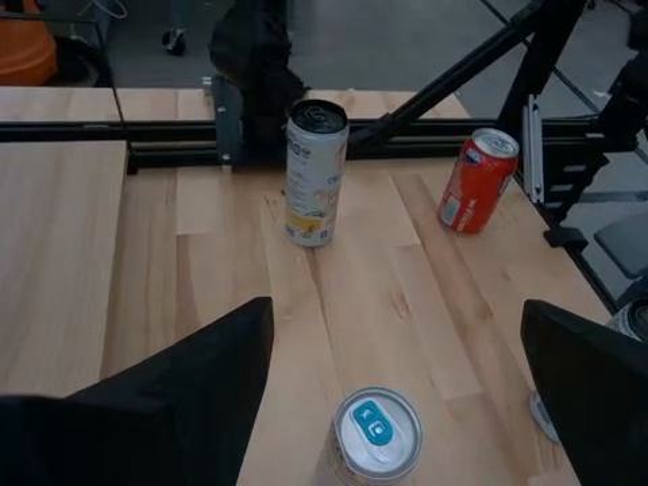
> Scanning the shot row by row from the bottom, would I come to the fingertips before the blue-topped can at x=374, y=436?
No
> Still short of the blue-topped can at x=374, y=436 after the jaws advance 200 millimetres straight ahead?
No
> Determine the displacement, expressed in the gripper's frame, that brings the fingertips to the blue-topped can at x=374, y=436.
Left 8 millimetres, then down 126 millimetres, then forward 95 millimetres
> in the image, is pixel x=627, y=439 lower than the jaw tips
Yes
